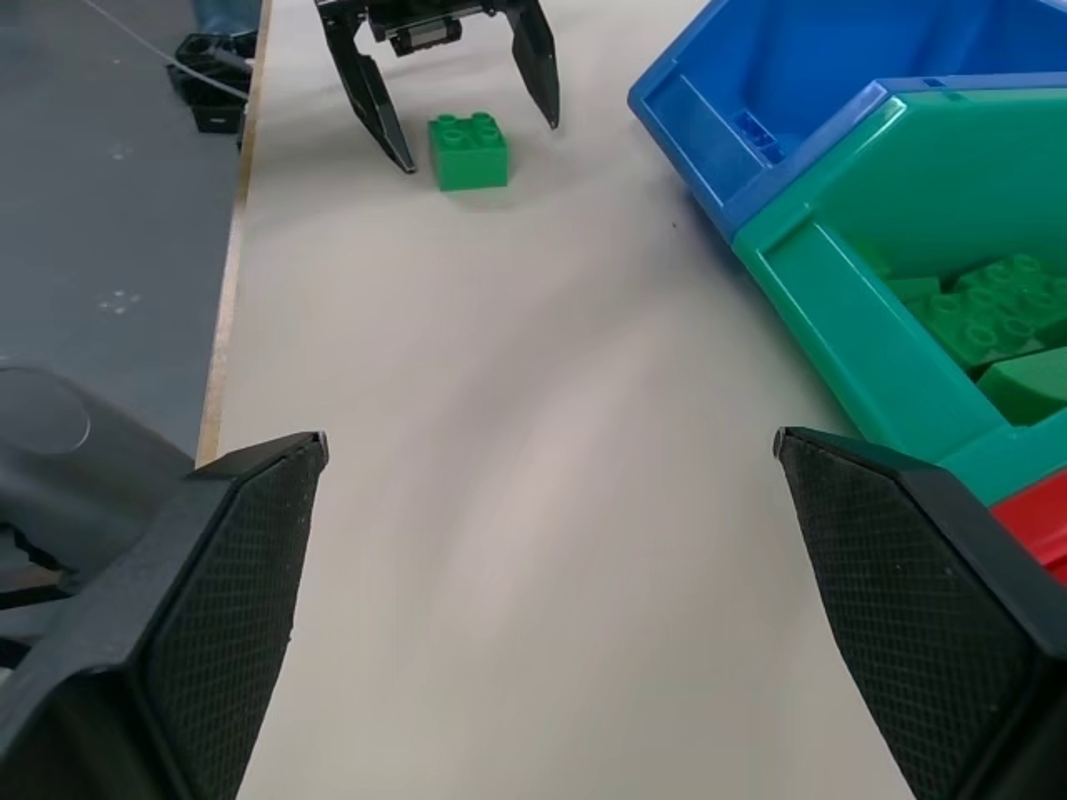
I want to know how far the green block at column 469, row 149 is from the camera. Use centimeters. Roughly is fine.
Roughly 28 centimeters.
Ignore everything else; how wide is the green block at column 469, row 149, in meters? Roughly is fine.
I'd estimate 0.03 meters.
